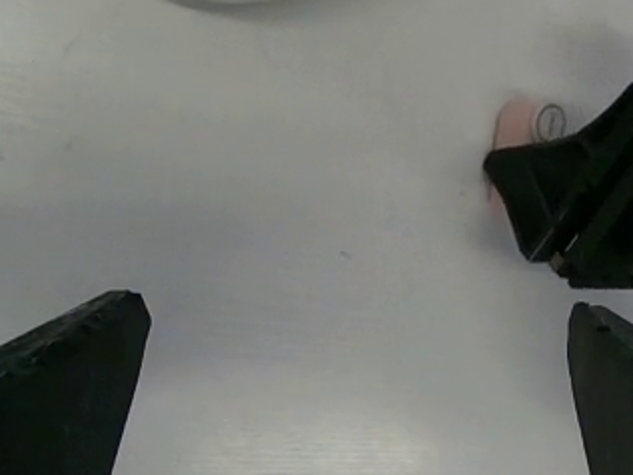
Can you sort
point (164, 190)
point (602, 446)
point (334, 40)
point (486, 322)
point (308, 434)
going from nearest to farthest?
point (602, 446) → point (164, 190) → point (334, 40) → point (308, 434) → point (486, 322)

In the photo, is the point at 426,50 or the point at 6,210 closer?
the point at 6,210

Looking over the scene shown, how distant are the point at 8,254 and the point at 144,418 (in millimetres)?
97

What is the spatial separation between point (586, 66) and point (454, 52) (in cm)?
9.6

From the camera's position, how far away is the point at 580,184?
342 millimetres

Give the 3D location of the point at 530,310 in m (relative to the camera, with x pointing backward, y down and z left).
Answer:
(-0.464, 0.044, -0.129)

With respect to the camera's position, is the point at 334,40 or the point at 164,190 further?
the point at 334,40

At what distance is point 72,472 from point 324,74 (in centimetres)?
29.0

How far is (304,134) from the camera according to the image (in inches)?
15.17

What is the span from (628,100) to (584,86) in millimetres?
141

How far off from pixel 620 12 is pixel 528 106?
3.58 inches

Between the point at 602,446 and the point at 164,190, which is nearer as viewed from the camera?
the point at 602,446

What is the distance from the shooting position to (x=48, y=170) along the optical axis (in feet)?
1.111

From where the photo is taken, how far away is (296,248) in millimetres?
393

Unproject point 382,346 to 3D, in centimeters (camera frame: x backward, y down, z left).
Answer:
(-42.2, 5.8, -3.6)

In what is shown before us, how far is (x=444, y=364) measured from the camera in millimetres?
442

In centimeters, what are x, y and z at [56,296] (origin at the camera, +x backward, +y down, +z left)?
(-34.7, 2.5, 11.1)

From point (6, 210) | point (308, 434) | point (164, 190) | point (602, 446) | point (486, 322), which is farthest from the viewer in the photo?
point (486, 322)

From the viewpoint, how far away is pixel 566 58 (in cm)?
44.9

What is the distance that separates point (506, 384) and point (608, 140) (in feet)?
0.611

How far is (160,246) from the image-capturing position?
0.364m

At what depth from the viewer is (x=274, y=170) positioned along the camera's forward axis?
381 mm

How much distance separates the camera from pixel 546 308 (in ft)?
1.539
